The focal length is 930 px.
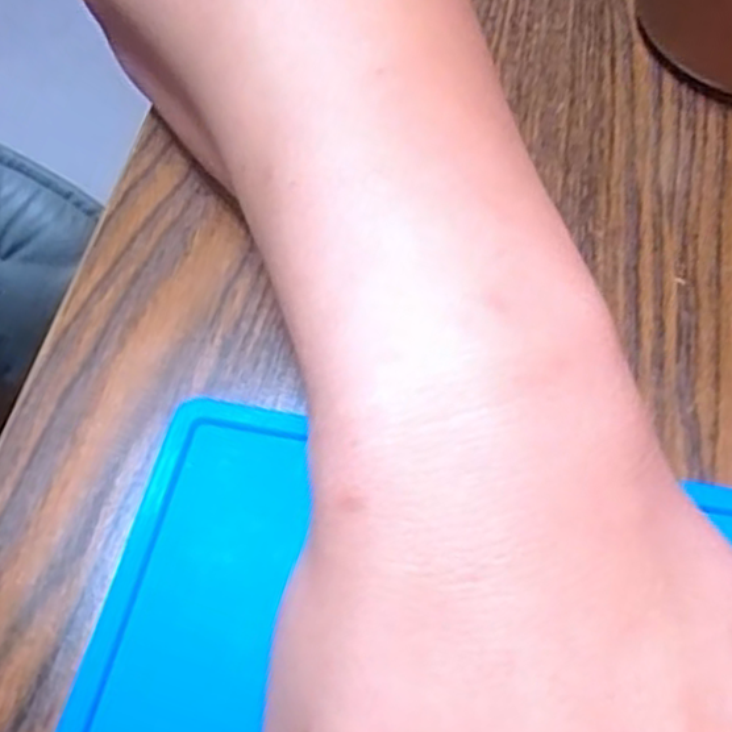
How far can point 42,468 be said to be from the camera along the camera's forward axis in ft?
0.760

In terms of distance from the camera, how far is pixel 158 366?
0.795 ft

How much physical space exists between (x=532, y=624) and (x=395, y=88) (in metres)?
0.103

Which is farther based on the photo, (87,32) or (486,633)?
(87,32)

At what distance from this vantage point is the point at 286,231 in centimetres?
17.9

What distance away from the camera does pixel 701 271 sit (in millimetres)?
244

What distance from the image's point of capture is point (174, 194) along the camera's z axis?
0.882ft

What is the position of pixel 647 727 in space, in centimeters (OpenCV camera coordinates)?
(4.4, 5.6, 15.1)

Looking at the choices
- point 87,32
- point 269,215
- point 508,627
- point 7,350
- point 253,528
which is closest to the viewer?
point 508,627

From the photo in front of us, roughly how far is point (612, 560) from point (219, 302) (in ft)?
0.440

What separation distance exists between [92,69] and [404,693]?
4.295ft

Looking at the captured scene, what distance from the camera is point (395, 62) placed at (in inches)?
7.31

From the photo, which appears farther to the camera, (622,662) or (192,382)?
(192,382)

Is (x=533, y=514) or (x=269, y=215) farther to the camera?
(x=269, y=215)

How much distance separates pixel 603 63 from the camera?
280mm

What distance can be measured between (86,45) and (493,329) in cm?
128.8

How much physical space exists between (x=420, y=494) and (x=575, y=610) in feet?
0.101

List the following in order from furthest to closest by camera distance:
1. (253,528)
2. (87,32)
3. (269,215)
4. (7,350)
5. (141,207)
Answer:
(87,32), (7,350), (141,207), (253,528), (269,215)

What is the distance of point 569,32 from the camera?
0.944 feet

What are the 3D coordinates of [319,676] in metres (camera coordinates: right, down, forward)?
(-0.007, 0.050, 0.158)

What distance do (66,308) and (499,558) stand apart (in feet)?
0.492

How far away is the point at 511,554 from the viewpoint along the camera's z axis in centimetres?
15.3

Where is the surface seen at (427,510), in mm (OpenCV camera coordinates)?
(10, 23, 154)
